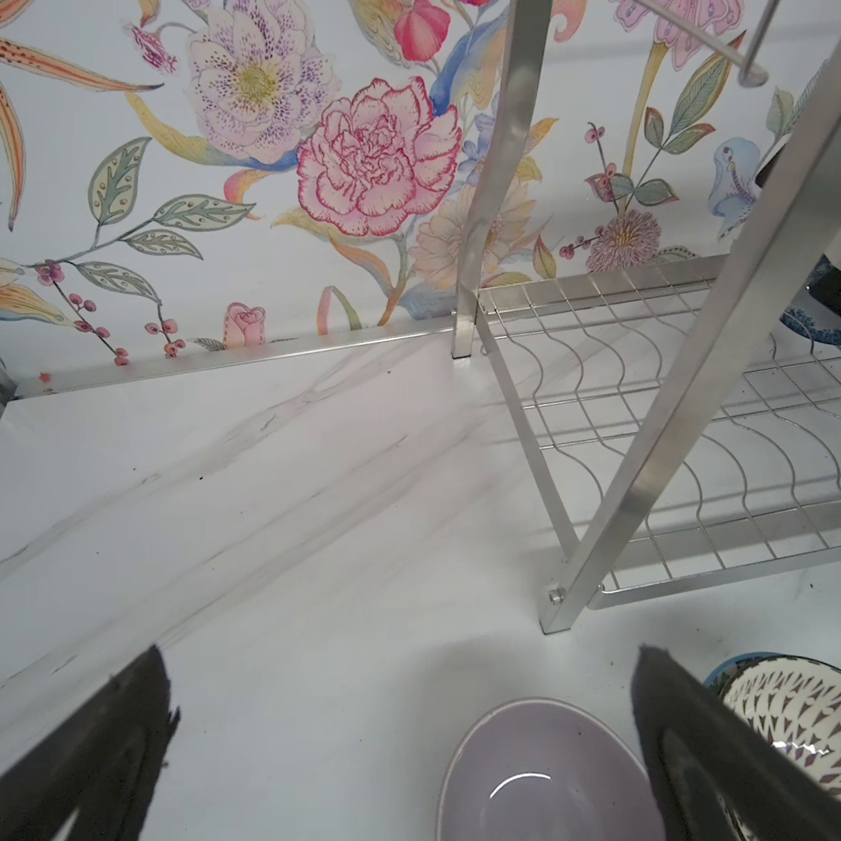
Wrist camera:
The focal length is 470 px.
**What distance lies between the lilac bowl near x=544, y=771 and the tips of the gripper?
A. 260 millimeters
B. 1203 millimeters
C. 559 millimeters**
A

